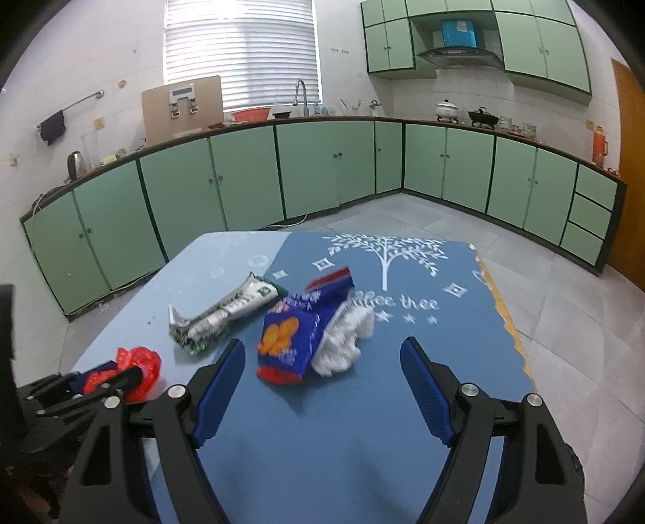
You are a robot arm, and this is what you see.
1. Does pixel <445, 400> appear closer to the camera than pixel <381, 83> in this picture? True or false?
true
2. I wonder if pixel <425, 155> is further away from the camera than pixel <219, 136>. True or false?
true
3. depth of pixel <147, 380>
Roughly is fine. Answer in a sentence.
The distance from the camera to pixel <147, 380> is 16 cm.
4. Report the depth value at pixel <376, 173>. Roughly is fine. Answer in a sentence.
The depth of pixel <376, 173> is 209 cm.
5. Does pixel <355, 112> lie beyond 100 cm of the camera? True or false?
true
6. What distance separates pixel <355, 112> from pixel <376, 173>? Roughly is fine. Answer in a sentence.
Between pixel <355, 112> and pixel <376, 173>, the distance is 83 cm.
